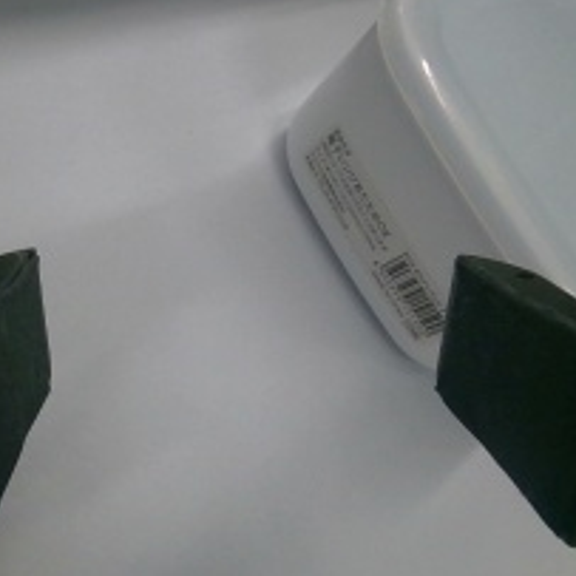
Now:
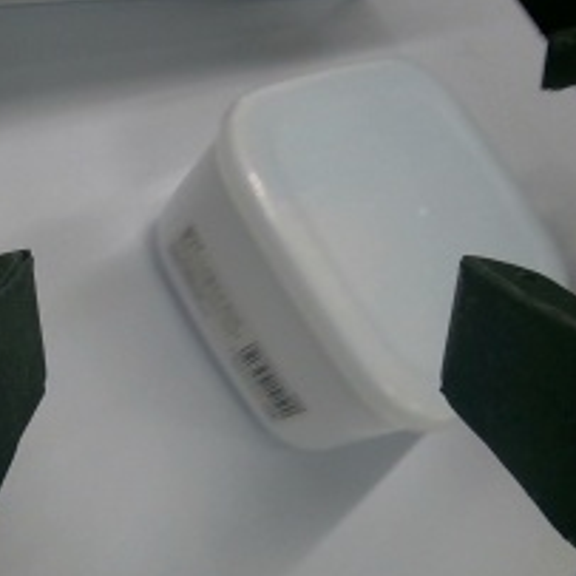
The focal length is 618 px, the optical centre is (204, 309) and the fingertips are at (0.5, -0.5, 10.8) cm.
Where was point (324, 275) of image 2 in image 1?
[500, 171]
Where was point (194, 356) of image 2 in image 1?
[325, 274]
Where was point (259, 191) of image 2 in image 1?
[430, 79]
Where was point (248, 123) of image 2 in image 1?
[415, 5]
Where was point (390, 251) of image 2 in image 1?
[555, 153]
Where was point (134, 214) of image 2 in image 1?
[260, 126]
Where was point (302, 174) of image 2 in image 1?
[468, 65]
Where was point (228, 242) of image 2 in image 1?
[383, 142]
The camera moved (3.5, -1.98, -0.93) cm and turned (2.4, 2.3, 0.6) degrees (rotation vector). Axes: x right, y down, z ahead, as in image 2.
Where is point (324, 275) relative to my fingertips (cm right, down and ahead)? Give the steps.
Same point in image 1: (500, 171)
Lens distortion: small
With the camera's turn undone = (500, 171) rotated by (-2.4, -2.3, -0.6) degrees = (466, 197)
Shift in x = 466 - 324 = 142 px
Pixels from centre = 466 - 204 = 262 px
Depth = (focal length · move right - pixels from centre · move ahead) / shift = (618 · 3.5 - 262 · (-0.93)) / 142 = (2163 - (-243.66)) / 142 = 2406.66 / 142 = 16.9 cm
Right of the camera = (x - centre x) · depth / focal length = (324 - 204) · 16.9 / 618 = 3.3 cm
Down from the camera = (y - centre y) · depth / focal length = (275 - 309) · 16.9 / 618 = -0.9 cm
Offset = (right, down, depth) - fingertips = (3.3, -0.9, 16.9) - (0.5, -0.5, 10.8) = (2.8, -0.4, 6.1) cm
Between the fingers? no
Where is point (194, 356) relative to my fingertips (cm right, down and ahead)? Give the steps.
Same point in image 1: (325, 274)
Lens distortion: small
With the camera's turn undone = (325, 274) rotated by (-2.4, -2.3, -0.6) degrees = (299, 299)
Shift in x = 299 - 194 = 105 px
Pixels from centre = 299 - 204 = 95 px
Depth = (focal length · move right - pixels from centre · move ahead) / shift = (618 · 3.5 - 95 · (-0.93)) / 105 = (2163 - (-88.35)) / 105 = 2251.35 / 105 = 21.4 cm
Right of the camera = (x - centre x) · depth / focal length = (194 - 204) · 21.4 / 618 = -0.3 cm
Down from the camera = (y - centre y) · depth / focal length = (356 - 309) · 21.4 / 618 = 1.6 cm
Offset = (right, down, depth) - fingertips = (-0.3, 1.6, 21.4) - (0.5, -0.5, 10.8) = (-0.8, 2.1, 10.6) cm
Between the fingers? no
